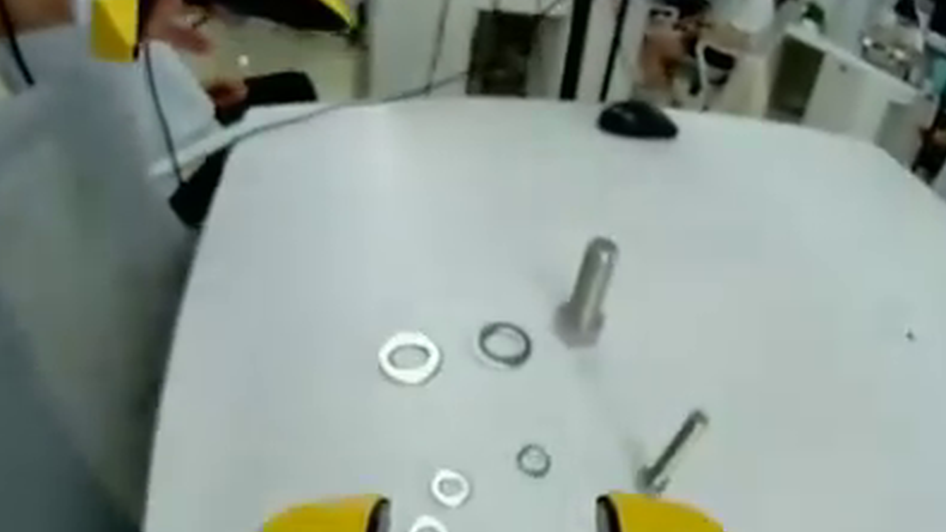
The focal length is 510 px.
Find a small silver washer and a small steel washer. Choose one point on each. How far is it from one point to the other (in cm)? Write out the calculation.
Small silver washer: pixel (410, 341), depth ≈ 29.3 cm
Small steel washer: pixel (499, 329), depth ≈ 30.8 cm
Gap in the image plane ≈ 5.3 cm
Depth gap = 30.8 - 29.3 = 1.5 cm
Distance = √(gap in the image plane² + depth gap²) = √(5.3² + 1.5²) = 5.5 cm
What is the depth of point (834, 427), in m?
0.262
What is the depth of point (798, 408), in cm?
27.3
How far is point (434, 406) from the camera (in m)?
0.259
